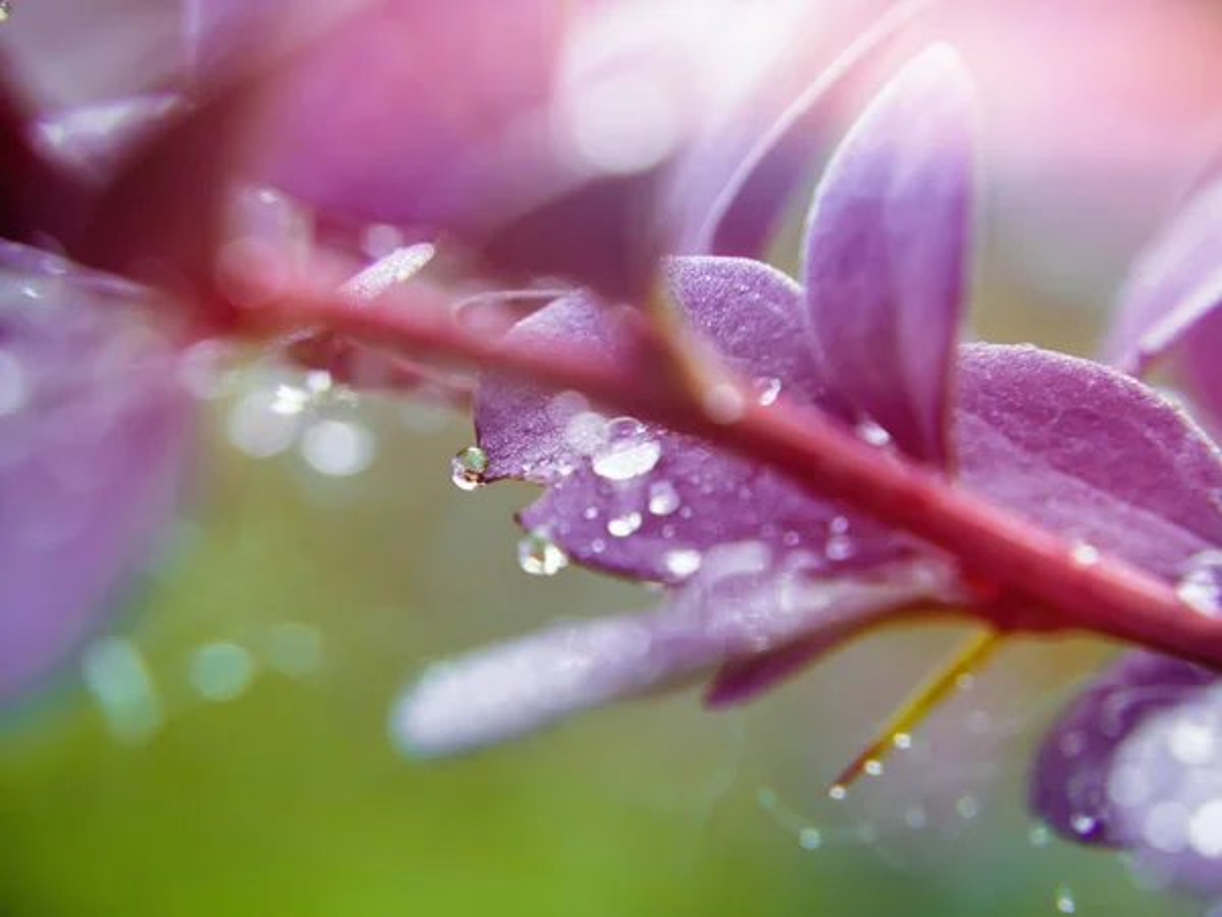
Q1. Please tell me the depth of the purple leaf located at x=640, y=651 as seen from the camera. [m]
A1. 0.062 m.

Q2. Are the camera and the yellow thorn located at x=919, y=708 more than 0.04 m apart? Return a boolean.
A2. True

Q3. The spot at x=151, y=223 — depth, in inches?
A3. 2.1 in.

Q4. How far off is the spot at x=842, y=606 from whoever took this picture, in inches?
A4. 2.6 in.

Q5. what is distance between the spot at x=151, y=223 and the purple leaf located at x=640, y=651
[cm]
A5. 2.2 cm.

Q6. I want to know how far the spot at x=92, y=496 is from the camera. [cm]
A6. 6.3 cm.

